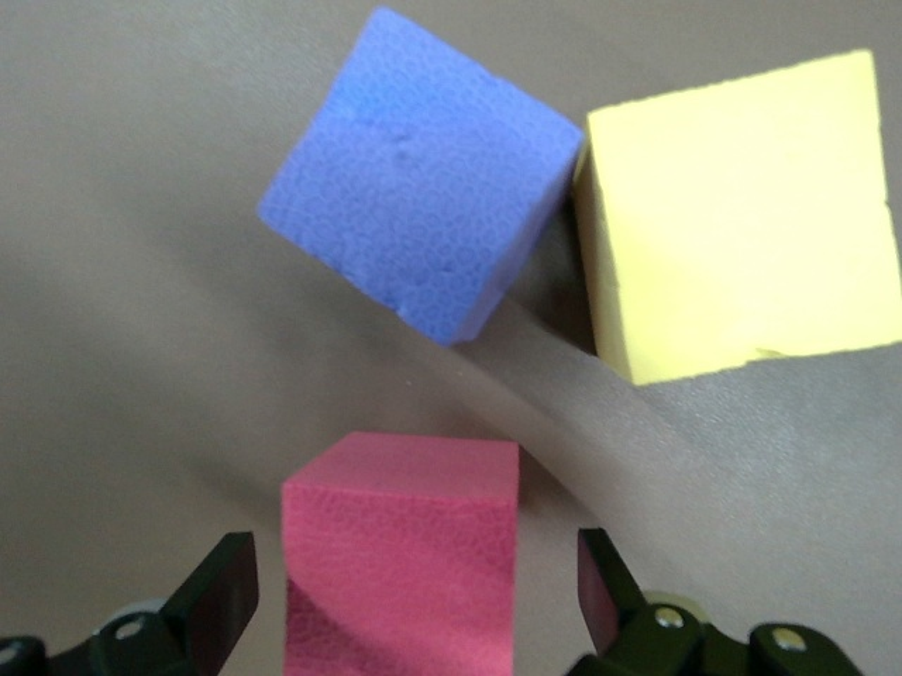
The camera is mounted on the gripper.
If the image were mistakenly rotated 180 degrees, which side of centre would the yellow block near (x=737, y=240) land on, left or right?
left
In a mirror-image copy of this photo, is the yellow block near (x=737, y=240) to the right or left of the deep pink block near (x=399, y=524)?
left
